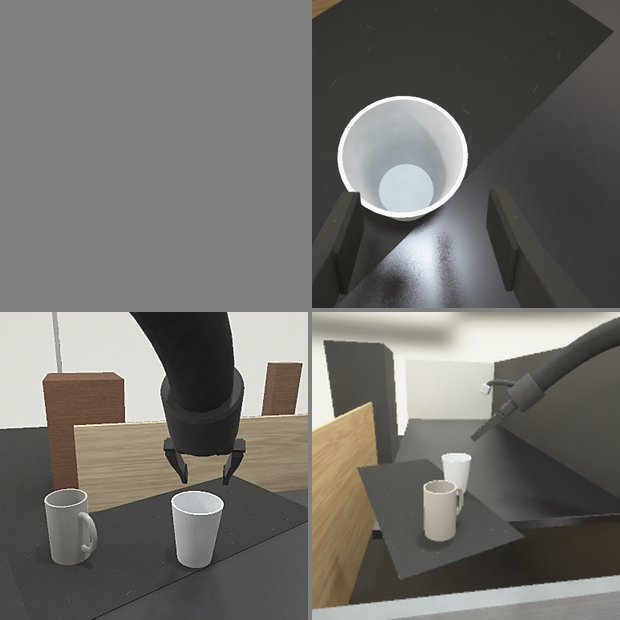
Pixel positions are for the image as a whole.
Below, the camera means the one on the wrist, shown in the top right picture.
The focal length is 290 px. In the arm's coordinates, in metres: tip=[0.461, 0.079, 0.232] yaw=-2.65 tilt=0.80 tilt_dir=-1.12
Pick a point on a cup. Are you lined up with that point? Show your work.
Cup: pixel (402, 157)
Where the gripper would land if lowered vertically: (417, 242)
Offset right in the image ≈ -0.014 m
Offset up in the image ≈ 0.080 m
Image right, in the arm's axes = (cos(yaw), sin(yaw)) = (cos(-2.65), sin(-2.65)) = (-0.882, -0.472)
Image up, in the arm's axes = (-sin(yaw), cos(yaw)) = (0.472, -0.882)
Move = offset right × image right + offset up × image up = -0.014 × (-0.882, -0.472) + 0.080 × (0.472, -0.882) = (0.050, -0.064) m
Target = tip + move = (0.461, 0.079) + (0.050, -0.064) = (0.511, 0.015) m
Length of the move = √(0.050² + (-0.064)²) = 0.081 m
Lined up (within 0.02 m)? 0.081 ≥ 0.02, so no
